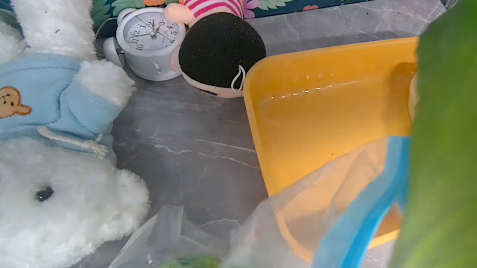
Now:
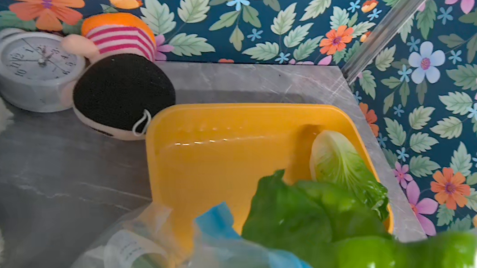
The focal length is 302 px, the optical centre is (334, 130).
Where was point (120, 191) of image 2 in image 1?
[231, 145]
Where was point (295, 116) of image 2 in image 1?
[388, 54]
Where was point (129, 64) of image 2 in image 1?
[219, 22]
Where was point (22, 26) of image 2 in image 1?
[135, 5]
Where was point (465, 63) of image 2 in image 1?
out of view
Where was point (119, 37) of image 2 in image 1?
out of view
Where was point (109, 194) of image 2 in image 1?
[223, 149]
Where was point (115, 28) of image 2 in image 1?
out of view
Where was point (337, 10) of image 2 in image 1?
out of view
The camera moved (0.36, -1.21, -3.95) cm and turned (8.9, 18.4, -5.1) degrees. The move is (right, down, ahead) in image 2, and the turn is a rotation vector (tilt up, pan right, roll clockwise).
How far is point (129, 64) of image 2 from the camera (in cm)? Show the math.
In image 1: (219, 22)
Lens distortion: small, but non-square pixels can throw off triangulation
Estimated depth ≈ 36.1 cm
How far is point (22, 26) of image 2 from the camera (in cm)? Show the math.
In image 1: (135, 5)
Lens distortion: small, but non-square pixels can throw off triangulation
Estimated depth ≈ 37.6 cm
